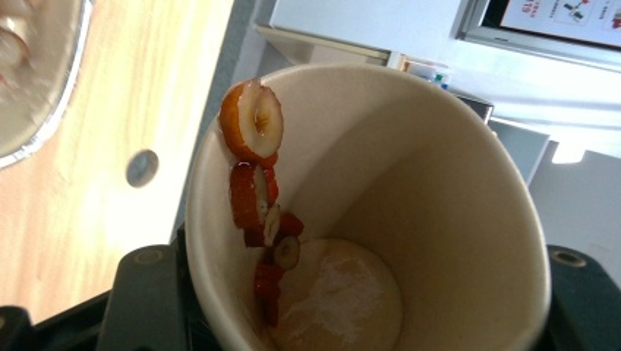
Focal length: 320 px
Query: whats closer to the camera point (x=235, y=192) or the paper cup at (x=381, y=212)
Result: Point (x=235, y=192)
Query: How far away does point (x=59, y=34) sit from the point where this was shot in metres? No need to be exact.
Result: 0.15 m
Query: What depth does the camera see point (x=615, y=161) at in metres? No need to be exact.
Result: 1.98 m
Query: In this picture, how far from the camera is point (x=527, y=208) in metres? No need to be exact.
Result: 0.07 m
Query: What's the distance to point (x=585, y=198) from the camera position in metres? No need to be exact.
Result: 2.07 m
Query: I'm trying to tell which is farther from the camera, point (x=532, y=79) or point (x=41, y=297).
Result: Point (x=532, y=79)
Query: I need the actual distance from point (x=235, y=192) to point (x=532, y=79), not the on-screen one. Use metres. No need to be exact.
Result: 1.47 m
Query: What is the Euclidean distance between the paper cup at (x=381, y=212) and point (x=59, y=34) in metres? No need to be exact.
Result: 0.17 m
